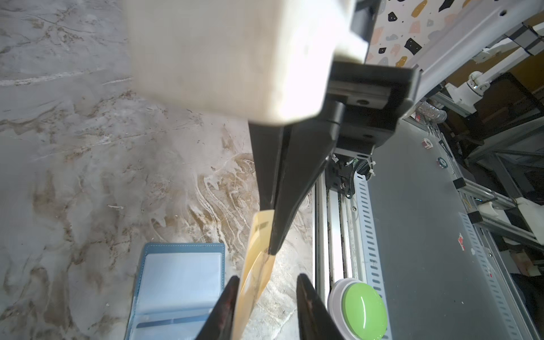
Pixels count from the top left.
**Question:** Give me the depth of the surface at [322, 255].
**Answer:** around 0.342 m

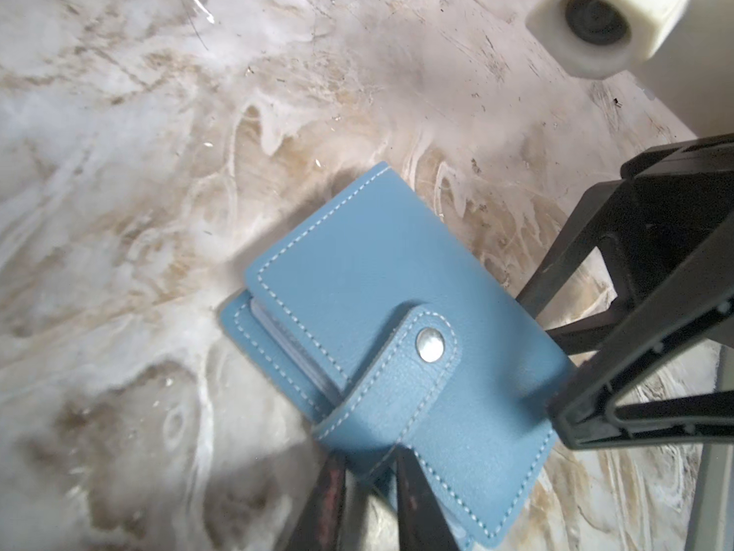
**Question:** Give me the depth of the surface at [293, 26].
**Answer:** around 0.160 m

